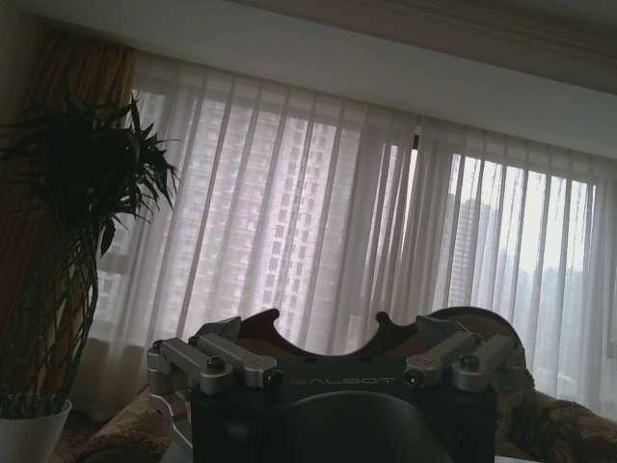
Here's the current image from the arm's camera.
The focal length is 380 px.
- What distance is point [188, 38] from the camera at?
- ~208.7 cm.
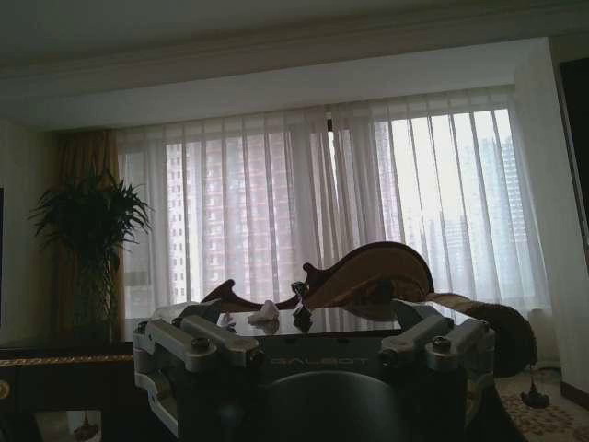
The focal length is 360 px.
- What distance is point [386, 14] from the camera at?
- ~220.6 cm.
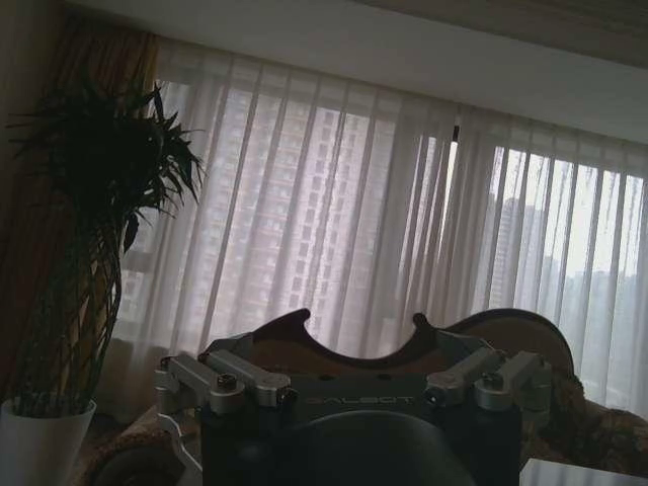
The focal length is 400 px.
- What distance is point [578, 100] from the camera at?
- ~213.8 cm.
